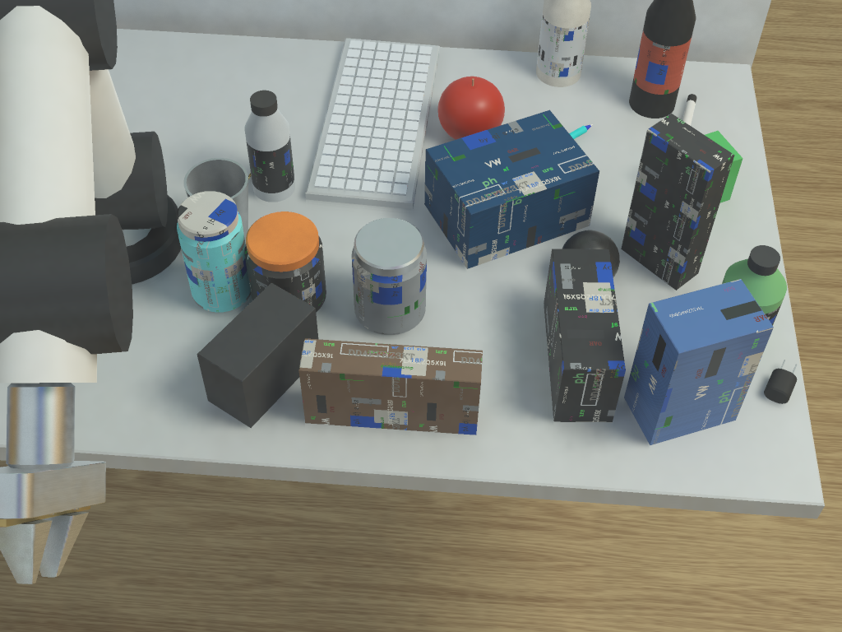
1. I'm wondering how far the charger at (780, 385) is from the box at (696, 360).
approximately 17 centimetres
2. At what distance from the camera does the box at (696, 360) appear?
approximately 105 centimetres
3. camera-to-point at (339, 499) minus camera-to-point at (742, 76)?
approximately 59 centimetres
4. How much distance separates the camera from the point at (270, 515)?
approximately 209 centimetres
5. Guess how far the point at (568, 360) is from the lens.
approximately 110 centimetres
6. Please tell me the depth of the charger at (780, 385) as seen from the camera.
approximately 118 centimetres
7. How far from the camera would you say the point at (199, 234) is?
approximately 115 centimetres
